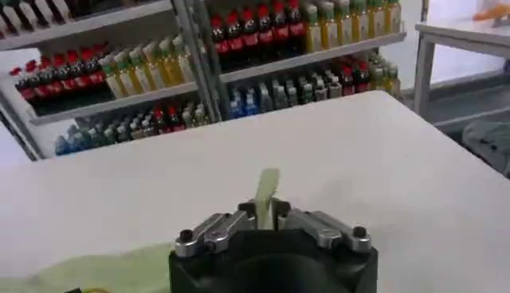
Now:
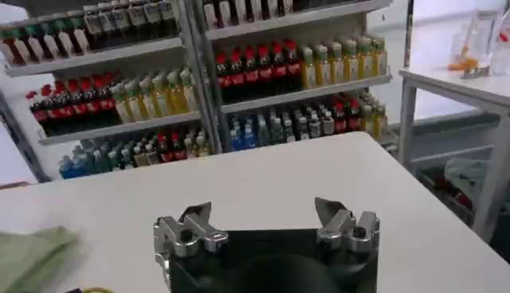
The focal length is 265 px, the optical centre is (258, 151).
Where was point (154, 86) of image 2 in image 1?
[146, 56]
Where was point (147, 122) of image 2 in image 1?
[141, 96]
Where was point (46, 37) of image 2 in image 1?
[22, 4]
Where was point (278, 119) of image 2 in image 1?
[282, 87]
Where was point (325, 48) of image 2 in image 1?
[331, 5]
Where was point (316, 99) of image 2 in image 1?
[322, 64]
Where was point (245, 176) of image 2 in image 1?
[245, 145]
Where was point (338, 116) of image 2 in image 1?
[346, 81]
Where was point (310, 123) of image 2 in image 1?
[316, 89]
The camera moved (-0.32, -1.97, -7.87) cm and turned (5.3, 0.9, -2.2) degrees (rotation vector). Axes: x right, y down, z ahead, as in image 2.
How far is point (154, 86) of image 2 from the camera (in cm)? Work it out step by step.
Same point in image 1: (146, 56)
Lens distortion: small
Corrected for the turn = (146, 56) rotated by (-5.3, -0.9, 2.2) degrees = (148, 78)
Disparity in y = 78 - 86 = -8 px, too small to triangulate
Depth by eye: about 133.4 cm
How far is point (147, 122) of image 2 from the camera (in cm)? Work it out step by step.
Same point in image 1: (141, 96)
Lens distortion: small
Corrected for the turn = (141, 96) rotated by (-5.3, -0.9, 2.2) degrees = (140, 116)
Disparity in x = 140 - 147 = -7 px, too small to triangulate
Depth by eye: about 136.4 cm
